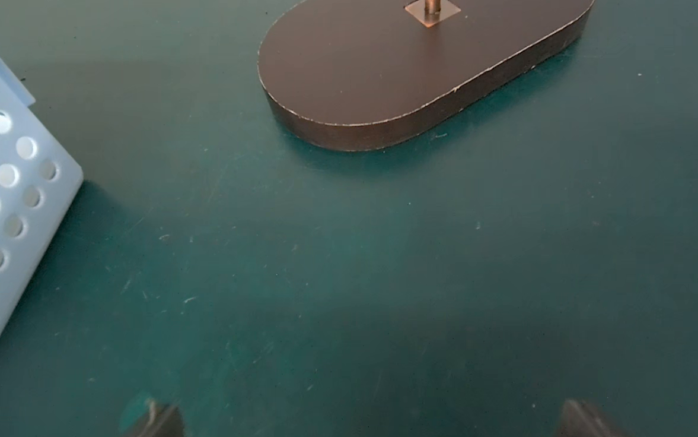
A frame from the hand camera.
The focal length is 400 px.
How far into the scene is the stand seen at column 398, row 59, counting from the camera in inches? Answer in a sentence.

From the viewpoint of this photo, the stand seen at column 398, row 59 is 9.0 inches away.

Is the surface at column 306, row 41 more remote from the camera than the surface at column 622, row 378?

yes

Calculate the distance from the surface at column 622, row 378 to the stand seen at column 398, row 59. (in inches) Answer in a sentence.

The 3D distance between the surface at column 622, row 378 and the stand seen at column 398, row 59 comes to 7.0 inches.

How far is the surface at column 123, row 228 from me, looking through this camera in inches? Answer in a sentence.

Looking through the camera, the surface at column 123, row 228 is about 8.1 inches away.

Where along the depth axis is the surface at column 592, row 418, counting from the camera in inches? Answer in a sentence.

The camera sees the surface at column 592, row 418 at a depth of 3.4 inches.

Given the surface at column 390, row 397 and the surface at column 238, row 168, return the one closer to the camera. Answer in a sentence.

Between the surface at column 390, row 397 and the surface at column 238, row 168, the lens is nearest to the surface at column 390, row 397.

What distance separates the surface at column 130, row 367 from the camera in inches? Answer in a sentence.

Measured from the camera, the surface at column 130, row 367 is 6.7 inches away.

